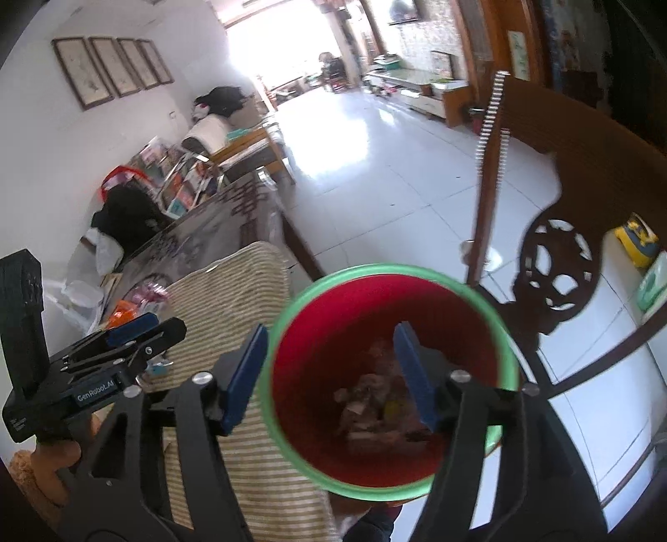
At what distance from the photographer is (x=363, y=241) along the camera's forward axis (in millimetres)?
1453

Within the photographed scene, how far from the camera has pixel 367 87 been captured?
11.140ft

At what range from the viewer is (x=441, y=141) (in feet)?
6.120

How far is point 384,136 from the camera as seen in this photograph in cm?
224.0

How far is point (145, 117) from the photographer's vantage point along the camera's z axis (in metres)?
1.474

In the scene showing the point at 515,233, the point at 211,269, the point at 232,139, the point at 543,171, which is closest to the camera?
the point at 211,269

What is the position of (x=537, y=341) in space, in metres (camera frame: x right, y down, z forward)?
(0.396, 0.155, 0.360)

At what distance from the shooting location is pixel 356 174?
195.5 cm

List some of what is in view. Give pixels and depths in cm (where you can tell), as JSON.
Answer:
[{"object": "striped cloth", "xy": [234, 292], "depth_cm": 41.8}, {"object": "carved wooden chair", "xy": [559, 267]}, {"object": "table", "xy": [209, 225], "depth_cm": 62.9}]

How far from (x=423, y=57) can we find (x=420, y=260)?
2532mm

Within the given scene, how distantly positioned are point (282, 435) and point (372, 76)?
390.1 centimetres

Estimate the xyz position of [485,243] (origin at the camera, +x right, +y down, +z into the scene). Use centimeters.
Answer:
(31.0, -3.6, 45.3)

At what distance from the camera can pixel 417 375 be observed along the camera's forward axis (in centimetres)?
8.3

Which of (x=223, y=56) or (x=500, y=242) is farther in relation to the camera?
(x=223, y=56)

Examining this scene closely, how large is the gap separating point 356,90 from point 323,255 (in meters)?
3.824

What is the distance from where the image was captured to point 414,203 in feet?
4.935

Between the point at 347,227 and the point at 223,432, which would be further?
the point at 347,227

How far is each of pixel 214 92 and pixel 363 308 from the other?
3.722 metres
